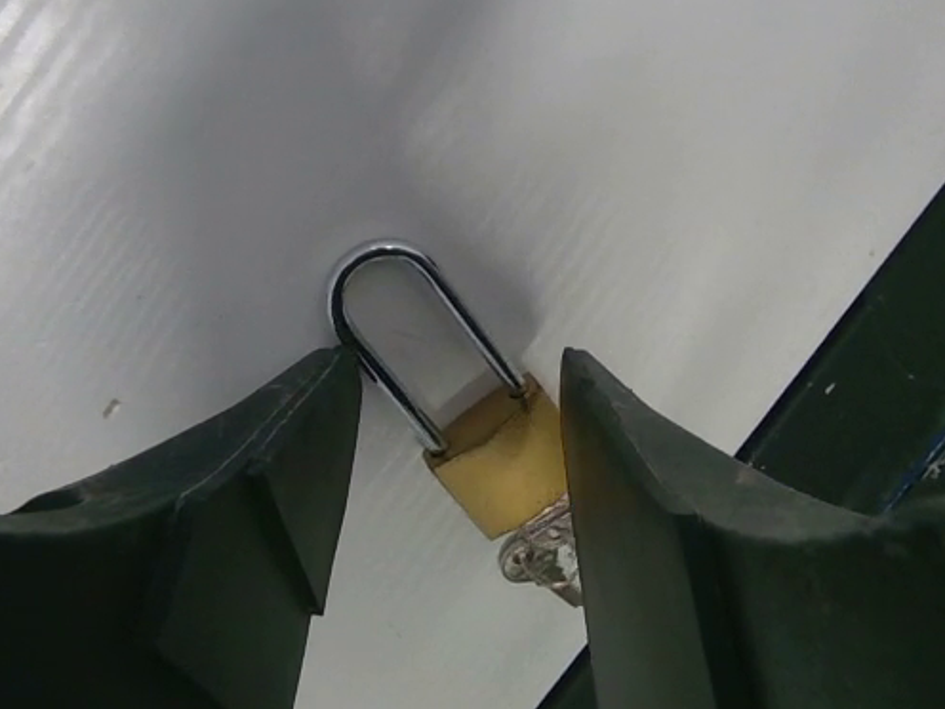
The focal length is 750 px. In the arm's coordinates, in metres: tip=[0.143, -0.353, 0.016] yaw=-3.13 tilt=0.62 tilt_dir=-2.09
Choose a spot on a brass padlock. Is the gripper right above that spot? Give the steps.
Brass padlock: at (496, 456)
Going straight down, the gripper lands at: (443, 343)
Gap right in the picture ≈ 0.008 m
Gap up in the picture ≈ -0.023 m
Picture right, in the arm's axes = (cos(yaw), sin(yaw)) = (cos(-3.13), sin(-3.13)) = (-1.000, -0.012)
Picture up, in the arm's axes = (-sin(yaw), cos(yaw)) = (0.012, -1.000)
Move = gap right · picture right + gap up · picture up = 0.008 · (-1.000, -0.012) + (-0.023) · (0.012, -1.000) = (-0.008, 0.023) m
Goal = tip + move = (0.143, -0.353) + (-0.008, 0.023) = (0.135, -0.330) m
Distance to move = √((-0.008)² + 0.023²) = 0.024 m
Lined up (within 0.02 m)? 0.024 ≥ 0.02, so no
